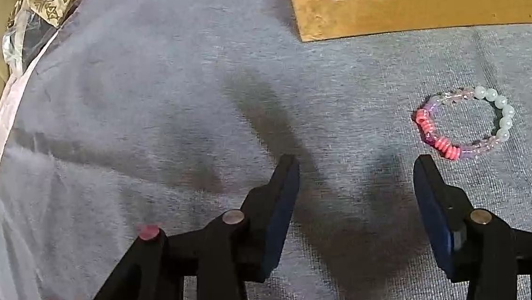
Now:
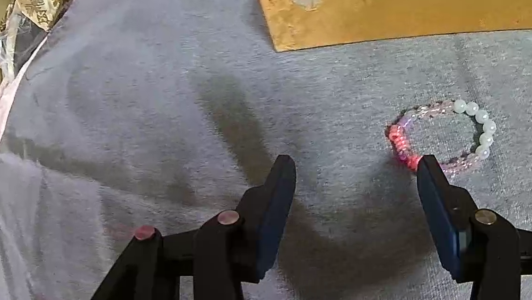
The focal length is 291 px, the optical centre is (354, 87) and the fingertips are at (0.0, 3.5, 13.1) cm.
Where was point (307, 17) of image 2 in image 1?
[334, 8]
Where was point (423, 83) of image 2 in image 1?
[445, 71]
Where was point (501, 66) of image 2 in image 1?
[516, 56]
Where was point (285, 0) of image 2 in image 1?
out of view
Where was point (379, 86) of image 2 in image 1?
[404, 74]
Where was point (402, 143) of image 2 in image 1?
[429, 126]
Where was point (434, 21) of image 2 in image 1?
[453, 13]
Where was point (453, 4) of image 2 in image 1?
out of view
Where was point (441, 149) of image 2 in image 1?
[464, 132]
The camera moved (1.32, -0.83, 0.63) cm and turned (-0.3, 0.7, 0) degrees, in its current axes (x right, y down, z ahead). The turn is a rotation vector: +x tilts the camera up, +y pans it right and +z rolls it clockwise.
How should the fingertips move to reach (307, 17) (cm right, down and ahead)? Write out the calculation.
In image 1: (334, 8)
Lens distortion: small
Without the rotation = (334, 8) rotated by (0.3, -0.7, 0) degrees = (330, 6)
Disparity in x = 330 - 307 = 23 px
Pixels from centre = 330 - 354 = -24 px
Depth = (focal length * move right - pixels from centre * move ahead) / disparity = (291 * 1.32 - (-24) * 0.63) / 23 = (384.12 - (-15.12)) / 23 = 399.24 / 23 = 17.4 cm
Right of the camera = (x - centre x) * depth / focal length = (307 - 354) * 17.4 / 291 = -2.8 cm
Down from the camera = (y - centre y) * depth / focal length = (17 - 87) * 17.4 / 291 = -4.2 cm
From the fingertips = (right, down, depth) - fingertips = (-2.8, -4.2, 17.4) - (0.0, 3.5, 13.1) = (-2.8, -7.7, 4.3) cm
Would closing now pinch that exact spot? no
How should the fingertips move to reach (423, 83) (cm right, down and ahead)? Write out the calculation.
In image 1: (445, 71)
Lens distortion: too large to triangulate
Estimated depth ≈ 17.0 cm
Right of the camera ≈ 4.2 cm
Down from the camera ≈ -0.2 cm
From the fingertips = (right, down, depth) - fingertips = (4.2, -0.2, 17.0) - (0.0, 3.5, 13.1) = (4.2, -3.7, 3.9) cm
Would closing now pinch that exact spot? no
